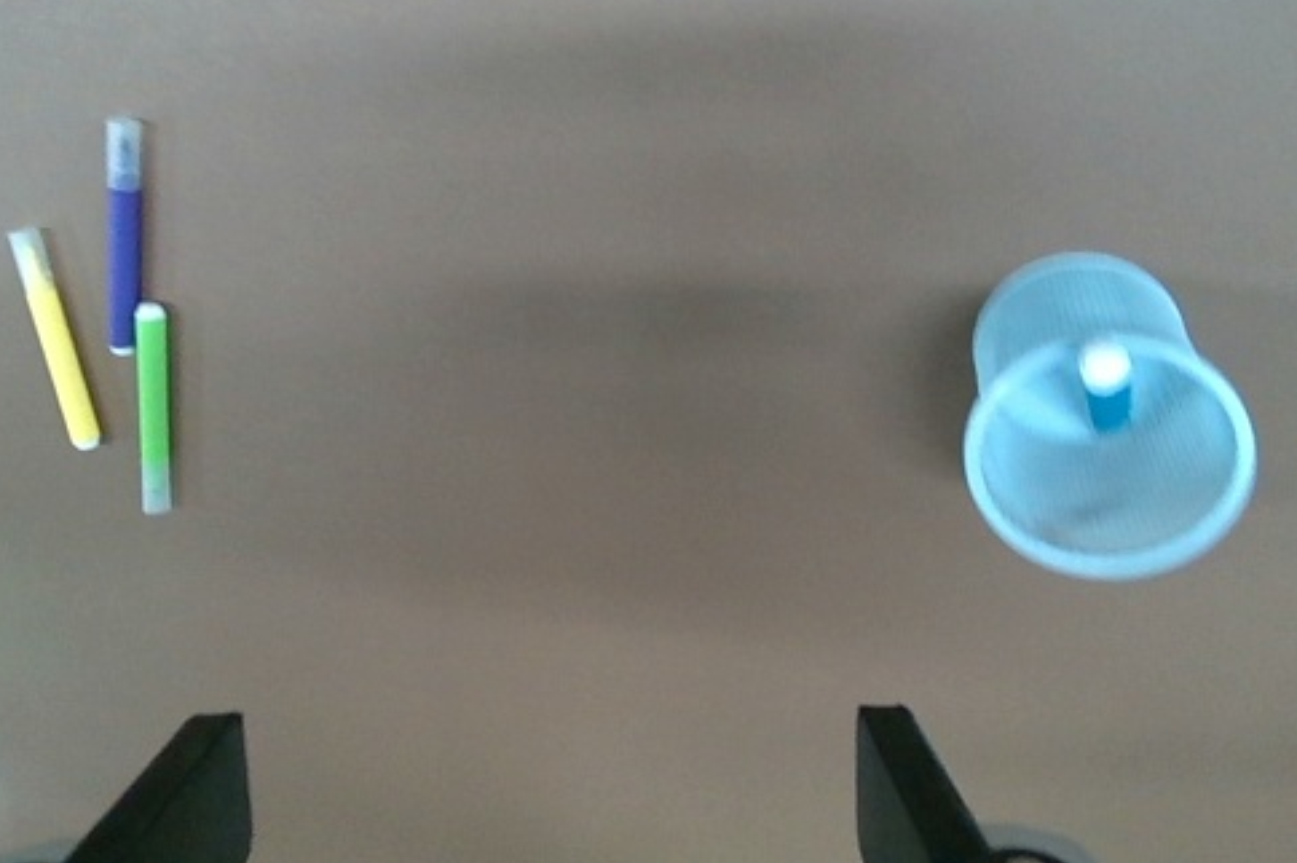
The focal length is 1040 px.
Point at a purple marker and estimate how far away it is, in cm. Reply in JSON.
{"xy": [121, 132], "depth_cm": 52.6}
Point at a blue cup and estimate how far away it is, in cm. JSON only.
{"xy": [1110, 443], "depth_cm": 42.3}
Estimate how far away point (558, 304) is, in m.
0.496
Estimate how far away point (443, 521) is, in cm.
56.4
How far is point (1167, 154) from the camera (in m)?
0.397
